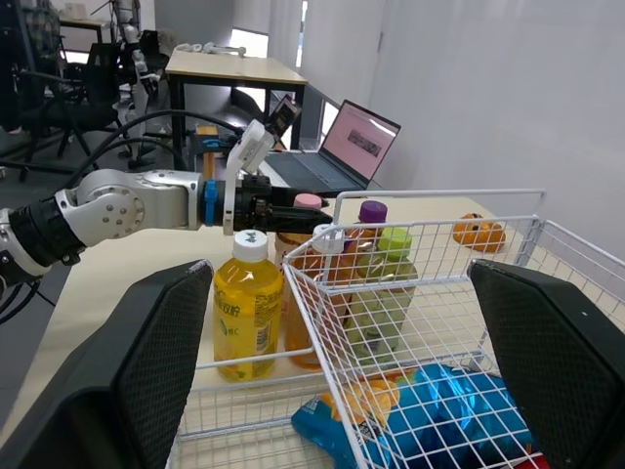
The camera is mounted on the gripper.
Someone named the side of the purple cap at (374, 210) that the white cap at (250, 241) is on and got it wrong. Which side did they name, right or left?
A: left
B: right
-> B
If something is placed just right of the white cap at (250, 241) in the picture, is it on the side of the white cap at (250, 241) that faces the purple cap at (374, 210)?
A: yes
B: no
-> A
